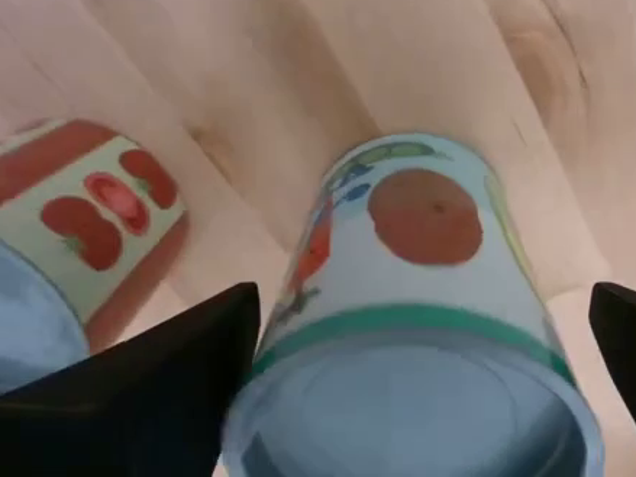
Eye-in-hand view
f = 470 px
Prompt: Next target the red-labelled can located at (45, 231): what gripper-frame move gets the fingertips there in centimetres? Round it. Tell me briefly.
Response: 9 centimeters to the left, 2 centimeters up and 0 centimeters back, relative to the hand.

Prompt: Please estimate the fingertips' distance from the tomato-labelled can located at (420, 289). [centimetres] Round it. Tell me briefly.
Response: Estimated at 3 centimeters.

